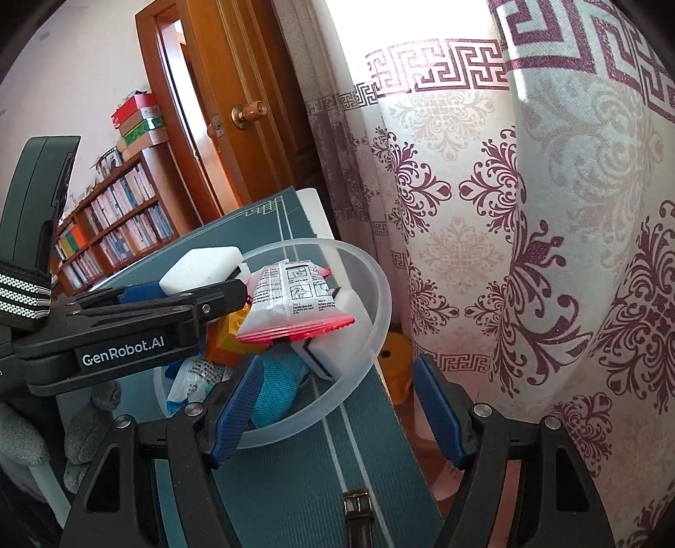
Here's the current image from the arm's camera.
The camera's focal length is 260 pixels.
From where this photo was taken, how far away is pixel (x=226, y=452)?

0.064 m.

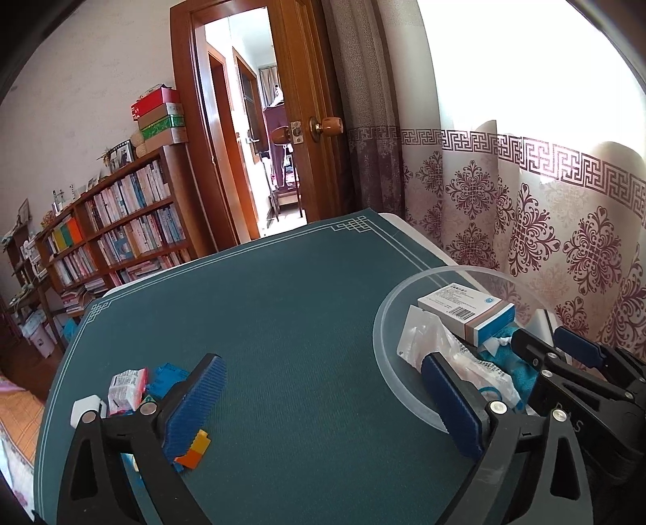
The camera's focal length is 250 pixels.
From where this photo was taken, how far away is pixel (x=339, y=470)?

0.161 m.

